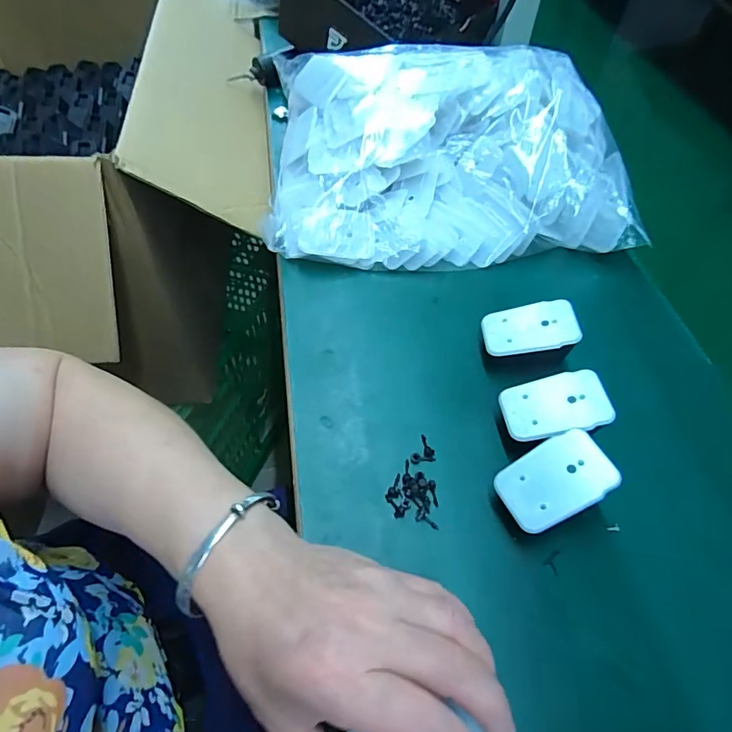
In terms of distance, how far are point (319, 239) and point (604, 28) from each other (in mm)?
830

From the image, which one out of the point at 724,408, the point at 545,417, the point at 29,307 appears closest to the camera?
the point at 545,417

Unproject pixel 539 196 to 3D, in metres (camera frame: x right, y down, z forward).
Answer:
(0.160, -0.156, 0.436)

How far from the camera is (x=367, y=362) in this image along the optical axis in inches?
15.29

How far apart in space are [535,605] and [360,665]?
0.153 metres

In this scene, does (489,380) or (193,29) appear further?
(193,29)

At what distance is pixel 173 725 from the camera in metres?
0.279

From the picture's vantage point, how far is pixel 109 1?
698 millimetres

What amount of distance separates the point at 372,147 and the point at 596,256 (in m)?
0.235

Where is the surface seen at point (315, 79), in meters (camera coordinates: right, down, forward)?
(-0.053, -0.301, 0.499)

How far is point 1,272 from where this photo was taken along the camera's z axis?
418mm

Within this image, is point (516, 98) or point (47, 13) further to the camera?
point (47, 13)

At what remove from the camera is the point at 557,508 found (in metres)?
0.293

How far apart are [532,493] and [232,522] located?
184 millimetres

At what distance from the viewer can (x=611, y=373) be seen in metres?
0.391

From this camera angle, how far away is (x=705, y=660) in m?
0.270

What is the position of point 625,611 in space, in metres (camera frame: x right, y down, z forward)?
(0.157, 0.148, 0.287)

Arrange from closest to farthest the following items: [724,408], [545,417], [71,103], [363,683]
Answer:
[363,683], [545,417], [724,408], [71,103]

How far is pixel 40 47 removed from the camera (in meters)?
0.757

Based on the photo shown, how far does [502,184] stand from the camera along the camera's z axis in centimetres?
45.0

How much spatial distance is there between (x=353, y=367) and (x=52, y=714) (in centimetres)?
26.4

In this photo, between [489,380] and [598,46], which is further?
[598,46]

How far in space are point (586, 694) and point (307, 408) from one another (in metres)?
0.245
